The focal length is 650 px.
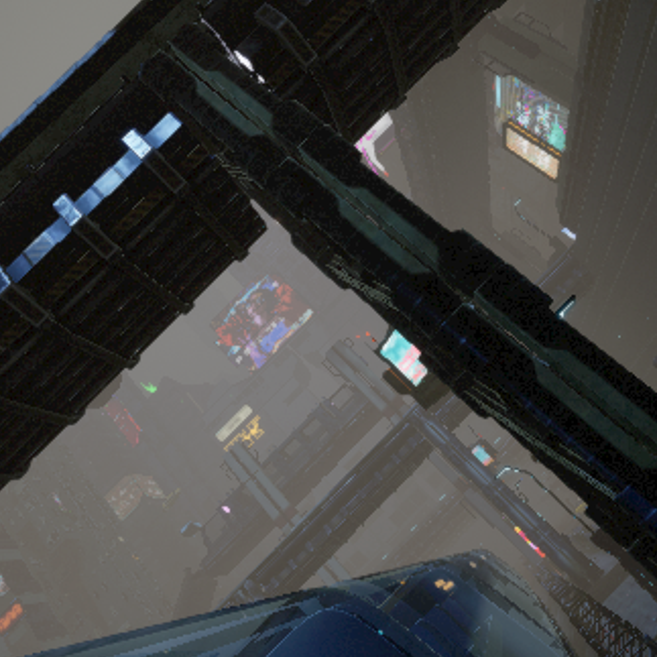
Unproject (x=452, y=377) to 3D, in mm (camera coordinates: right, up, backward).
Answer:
(1776, -667, -9534)

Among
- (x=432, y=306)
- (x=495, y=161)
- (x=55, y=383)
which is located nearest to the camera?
(x=432, y=306)

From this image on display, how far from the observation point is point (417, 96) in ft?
125

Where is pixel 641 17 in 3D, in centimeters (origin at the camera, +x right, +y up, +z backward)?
(955, 960, -1973)

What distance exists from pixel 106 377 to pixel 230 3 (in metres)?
6.19

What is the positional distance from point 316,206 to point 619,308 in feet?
115

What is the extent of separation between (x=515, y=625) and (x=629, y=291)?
93.7ft

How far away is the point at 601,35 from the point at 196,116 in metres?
19.0

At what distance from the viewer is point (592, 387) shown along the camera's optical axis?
259 inches

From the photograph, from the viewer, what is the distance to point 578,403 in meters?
6.57

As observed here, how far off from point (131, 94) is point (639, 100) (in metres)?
20.0

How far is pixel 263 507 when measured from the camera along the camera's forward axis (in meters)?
61.5

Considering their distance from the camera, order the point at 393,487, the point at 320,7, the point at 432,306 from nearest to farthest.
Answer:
the point at 432,306
the point at 320,7
the point at 393,487

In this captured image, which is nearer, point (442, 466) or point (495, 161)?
point (442, 466)

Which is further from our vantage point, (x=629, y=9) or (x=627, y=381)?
(x=629, y=9)

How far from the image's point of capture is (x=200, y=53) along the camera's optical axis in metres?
9.20

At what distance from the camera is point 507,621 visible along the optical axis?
39.0 feet

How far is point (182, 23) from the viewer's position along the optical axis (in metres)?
9.44

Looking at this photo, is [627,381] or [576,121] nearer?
[627,381]

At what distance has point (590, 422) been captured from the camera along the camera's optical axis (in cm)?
650

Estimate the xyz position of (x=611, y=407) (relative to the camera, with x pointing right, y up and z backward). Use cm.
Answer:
(276, -75, -653)

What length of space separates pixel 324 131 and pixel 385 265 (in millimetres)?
2050

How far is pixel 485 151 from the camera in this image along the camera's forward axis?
158 ft
